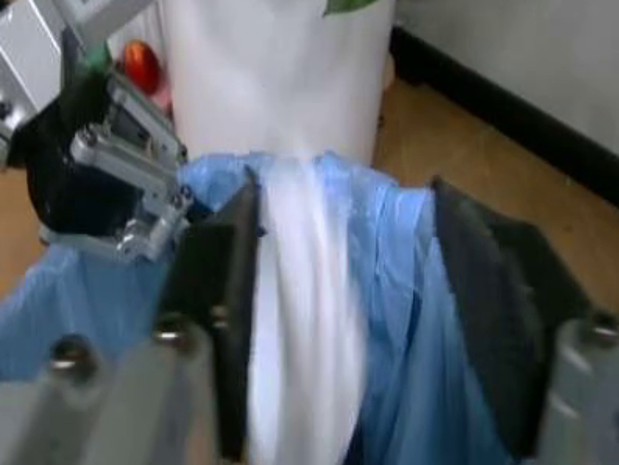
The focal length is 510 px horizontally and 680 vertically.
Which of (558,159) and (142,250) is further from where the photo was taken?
(558,159)

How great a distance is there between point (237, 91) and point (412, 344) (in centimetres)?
49.7

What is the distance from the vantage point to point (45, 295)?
0.23 meters

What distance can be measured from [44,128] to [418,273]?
0.16 meters

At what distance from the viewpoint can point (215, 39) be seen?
0.64 meters

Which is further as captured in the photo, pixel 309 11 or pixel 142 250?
pixel 309 11

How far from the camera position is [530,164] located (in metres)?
0.89

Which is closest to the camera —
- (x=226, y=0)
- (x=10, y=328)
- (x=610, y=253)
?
(x=10, y=328)

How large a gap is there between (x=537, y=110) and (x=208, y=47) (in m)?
0.58

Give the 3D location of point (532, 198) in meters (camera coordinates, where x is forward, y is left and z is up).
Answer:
(0.831, -0.366, 0.042)

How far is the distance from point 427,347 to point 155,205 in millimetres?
129

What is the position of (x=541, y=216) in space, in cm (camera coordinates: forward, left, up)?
(80.5, -36.9, 2.0)

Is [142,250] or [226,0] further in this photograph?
[226,0]

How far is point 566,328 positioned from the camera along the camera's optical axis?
8.4cm

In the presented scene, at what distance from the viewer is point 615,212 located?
81.5 cm

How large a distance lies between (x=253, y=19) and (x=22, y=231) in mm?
443

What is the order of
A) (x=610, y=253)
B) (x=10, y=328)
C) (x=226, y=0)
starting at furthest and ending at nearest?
(x=610, y=253) → (x=226, y=0) → (x=10, y=328)

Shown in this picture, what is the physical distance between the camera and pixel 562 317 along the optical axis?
8.8 cm

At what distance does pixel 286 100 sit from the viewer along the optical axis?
66.8cm

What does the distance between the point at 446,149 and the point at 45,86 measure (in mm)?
797

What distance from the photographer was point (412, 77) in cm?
105.3

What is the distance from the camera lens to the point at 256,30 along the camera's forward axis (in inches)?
24.24

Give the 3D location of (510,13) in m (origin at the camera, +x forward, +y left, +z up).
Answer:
(0.876, -0.351, 0.287)
